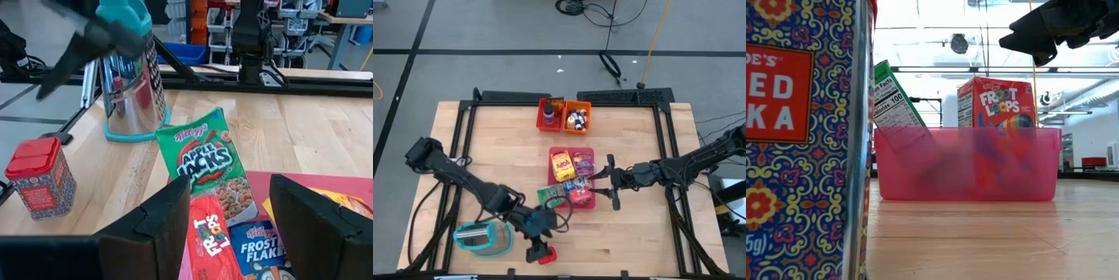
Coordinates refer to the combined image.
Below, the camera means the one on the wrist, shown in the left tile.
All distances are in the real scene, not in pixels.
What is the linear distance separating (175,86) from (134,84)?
22.2 centimetres

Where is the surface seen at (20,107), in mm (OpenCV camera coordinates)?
(-1434, -280, 2278)

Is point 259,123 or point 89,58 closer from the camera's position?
point 89,58

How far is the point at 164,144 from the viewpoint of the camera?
25.8 cm

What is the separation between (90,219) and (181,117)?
0.27m

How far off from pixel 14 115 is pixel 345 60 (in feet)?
11.69

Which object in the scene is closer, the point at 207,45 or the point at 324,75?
the point at 324,75

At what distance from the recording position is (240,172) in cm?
25.2

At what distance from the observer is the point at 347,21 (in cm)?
172.8

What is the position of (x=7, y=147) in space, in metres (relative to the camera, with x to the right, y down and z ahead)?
(-1.219, 0.051, 1.797)

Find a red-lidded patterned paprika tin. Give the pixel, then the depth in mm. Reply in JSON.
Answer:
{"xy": [41, 178], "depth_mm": 292}

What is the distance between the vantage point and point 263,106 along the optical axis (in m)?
0.56

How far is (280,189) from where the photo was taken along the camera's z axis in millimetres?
91

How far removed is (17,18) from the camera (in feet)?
14.35

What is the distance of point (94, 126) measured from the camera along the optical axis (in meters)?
0.51

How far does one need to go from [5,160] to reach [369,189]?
6.414 feet

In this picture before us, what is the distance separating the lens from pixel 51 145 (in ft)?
1.04

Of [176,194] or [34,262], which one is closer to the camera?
[34,262]
